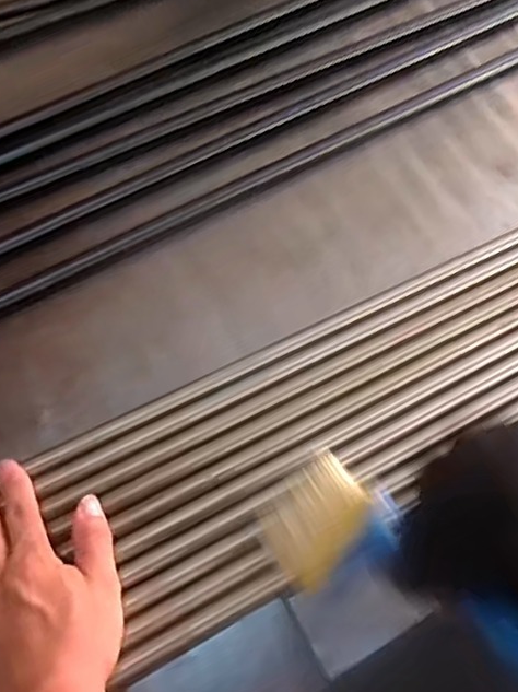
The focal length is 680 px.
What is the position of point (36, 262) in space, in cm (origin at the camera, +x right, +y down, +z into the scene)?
(-19.5, -7.3, 60.3)

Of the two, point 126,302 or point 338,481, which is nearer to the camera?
point 338,481

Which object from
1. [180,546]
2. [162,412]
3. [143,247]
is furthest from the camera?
[143,247]

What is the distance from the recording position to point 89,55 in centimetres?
69.0

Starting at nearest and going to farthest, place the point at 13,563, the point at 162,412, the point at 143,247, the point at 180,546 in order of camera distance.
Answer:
1. the point at 13,563
2. the point at 180,546
3. the point at 162,412
4. the point at 143,247

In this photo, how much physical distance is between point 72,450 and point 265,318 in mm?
181

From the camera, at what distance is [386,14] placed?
2.360ft

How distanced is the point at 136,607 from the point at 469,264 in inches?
14.84

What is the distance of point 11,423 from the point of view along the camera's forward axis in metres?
0.519

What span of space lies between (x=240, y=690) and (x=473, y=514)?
22.9 cm

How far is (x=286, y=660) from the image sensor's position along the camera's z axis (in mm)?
471

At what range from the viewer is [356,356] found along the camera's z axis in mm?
554

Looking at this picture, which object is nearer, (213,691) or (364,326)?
(213,691)

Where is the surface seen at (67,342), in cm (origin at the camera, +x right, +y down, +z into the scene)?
(-15.3, -0.3, 55.0)

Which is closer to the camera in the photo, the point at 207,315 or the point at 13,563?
the point at 13,563

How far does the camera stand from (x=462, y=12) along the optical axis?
2.377 ft

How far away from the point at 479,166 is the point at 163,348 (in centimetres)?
34.1

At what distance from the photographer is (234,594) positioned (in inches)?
18.39

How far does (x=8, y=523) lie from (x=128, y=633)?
0.104 m

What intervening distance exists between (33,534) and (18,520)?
14mm

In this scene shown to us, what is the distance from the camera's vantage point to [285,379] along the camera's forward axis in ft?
1.791

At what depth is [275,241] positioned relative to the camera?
595mm

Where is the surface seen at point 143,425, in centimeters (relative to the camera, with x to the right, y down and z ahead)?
(-8.7, 6.0, 52.7)
